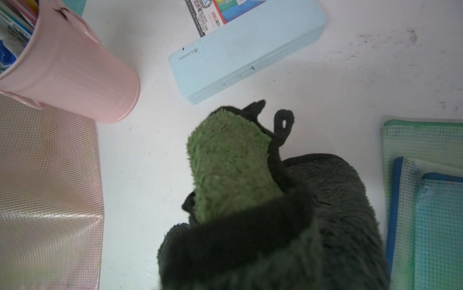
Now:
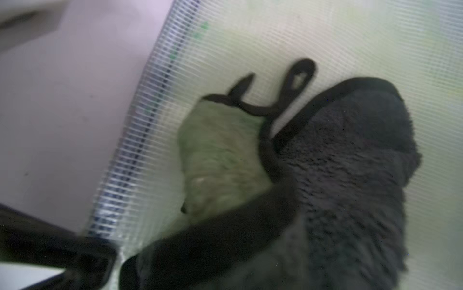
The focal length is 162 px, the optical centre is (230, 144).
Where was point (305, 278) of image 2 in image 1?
on the gripper
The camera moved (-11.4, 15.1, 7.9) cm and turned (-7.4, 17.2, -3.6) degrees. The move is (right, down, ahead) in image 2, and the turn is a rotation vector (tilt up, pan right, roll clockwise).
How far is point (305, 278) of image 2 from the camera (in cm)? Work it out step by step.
Same point in image 1: it moves with the camera, so can't triangulate
Estimated depth ≈ 6.8 cm
